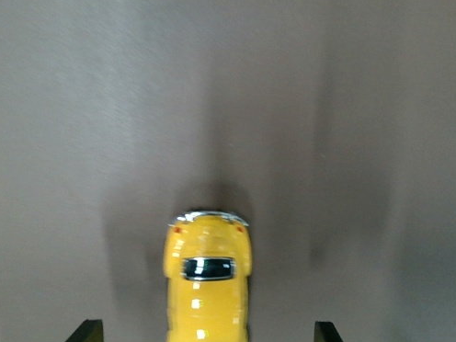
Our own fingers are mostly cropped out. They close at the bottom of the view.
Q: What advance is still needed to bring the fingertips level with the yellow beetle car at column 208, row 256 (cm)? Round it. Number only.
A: 1
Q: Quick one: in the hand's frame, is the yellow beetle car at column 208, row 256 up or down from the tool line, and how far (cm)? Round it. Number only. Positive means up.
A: 3
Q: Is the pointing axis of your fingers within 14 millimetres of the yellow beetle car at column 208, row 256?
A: No
